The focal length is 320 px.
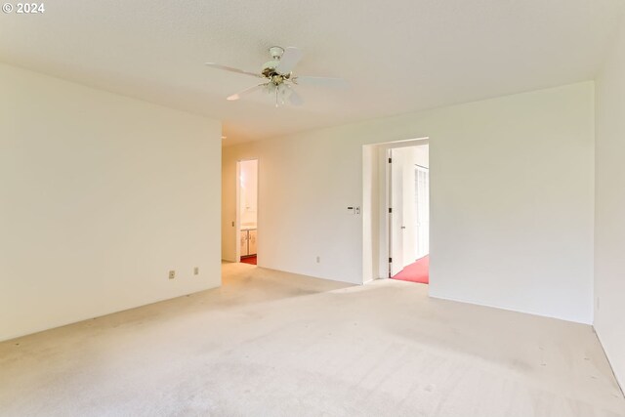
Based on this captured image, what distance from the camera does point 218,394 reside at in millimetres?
2123

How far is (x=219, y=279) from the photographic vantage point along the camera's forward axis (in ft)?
15.9

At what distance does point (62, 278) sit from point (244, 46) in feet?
9.73

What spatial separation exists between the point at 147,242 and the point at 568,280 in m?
4.85

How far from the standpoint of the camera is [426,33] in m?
2.34

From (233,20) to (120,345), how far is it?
9.32 feet

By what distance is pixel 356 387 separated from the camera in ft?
7.23

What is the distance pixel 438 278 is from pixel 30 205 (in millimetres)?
4636

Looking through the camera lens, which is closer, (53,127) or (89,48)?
(89,48)

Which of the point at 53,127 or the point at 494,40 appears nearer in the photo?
the point at 494,40

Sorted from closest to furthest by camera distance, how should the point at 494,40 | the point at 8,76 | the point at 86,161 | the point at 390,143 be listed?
1. the point at 494,40
2. the point at 8,76
3. the point at 86,161
4. the point at 390,143

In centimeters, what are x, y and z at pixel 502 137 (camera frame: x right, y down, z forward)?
(223, -84, 374)

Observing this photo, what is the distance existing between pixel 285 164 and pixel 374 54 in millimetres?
3308

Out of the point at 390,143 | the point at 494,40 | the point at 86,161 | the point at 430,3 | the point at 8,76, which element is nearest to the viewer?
the point at 430,3

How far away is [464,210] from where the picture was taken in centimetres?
402

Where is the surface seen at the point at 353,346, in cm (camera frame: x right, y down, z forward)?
(36, 122, 283)

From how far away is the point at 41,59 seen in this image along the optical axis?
2.80 metres

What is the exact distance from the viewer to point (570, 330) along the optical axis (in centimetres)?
315

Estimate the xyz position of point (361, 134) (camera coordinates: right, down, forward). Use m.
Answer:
(0.76, -1.14, 4.88)

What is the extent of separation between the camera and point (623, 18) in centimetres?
210

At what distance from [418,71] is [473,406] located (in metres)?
2.74

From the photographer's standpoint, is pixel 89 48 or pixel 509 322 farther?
pixel 509 322

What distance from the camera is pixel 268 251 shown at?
6.09 metres
